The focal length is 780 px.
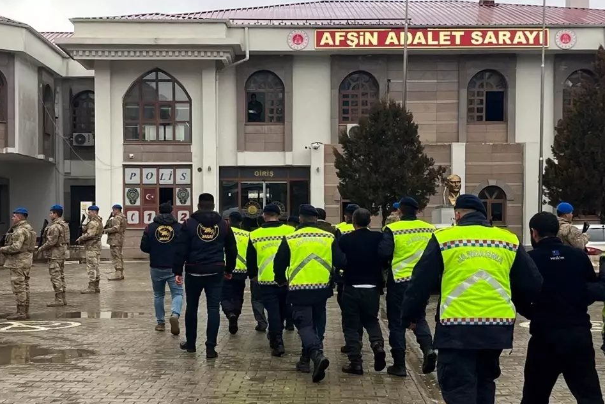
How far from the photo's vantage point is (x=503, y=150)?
3033 cm

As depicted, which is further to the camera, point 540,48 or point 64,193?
point 64,193

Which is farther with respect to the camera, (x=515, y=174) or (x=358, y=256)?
(x=515, y=174)

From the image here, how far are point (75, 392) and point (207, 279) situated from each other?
248cm

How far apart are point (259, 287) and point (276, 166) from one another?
20784 millimetres

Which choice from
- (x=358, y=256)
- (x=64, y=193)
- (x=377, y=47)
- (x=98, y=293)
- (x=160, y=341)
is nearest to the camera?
(x=358, y=256)

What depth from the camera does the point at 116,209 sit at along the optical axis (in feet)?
63.8

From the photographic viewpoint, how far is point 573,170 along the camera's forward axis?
25102 millimetres

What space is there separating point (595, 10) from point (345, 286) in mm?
33374

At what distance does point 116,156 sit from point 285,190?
6715 millimetres

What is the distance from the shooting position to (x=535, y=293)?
533cm

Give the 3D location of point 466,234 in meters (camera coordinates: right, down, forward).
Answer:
(1.13, 0.22, 5.35)

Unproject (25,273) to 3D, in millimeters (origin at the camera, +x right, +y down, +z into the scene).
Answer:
(-4403, 1132, 12416)

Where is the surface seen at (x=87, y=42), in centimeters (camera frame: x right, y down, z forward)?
(-796, -590, 2897)

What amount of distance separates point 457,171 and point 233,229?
63.8 feet

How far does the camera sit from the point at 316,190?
1189 inches

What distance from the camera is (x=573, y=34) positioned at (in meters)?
29.9

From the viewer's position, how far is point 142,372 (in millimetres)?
8543

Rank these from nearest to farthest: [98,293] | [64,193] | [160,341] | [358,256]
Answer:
[358,256] < [160,341] < [98,293] < [64,193]

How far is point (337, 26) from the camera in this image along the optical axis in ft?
97.5

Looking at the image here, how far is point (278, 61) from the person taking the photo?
30.5 m

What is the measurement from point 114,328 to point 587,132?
18413 mm

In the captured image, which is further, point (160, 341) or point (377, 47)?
point (377, 47)
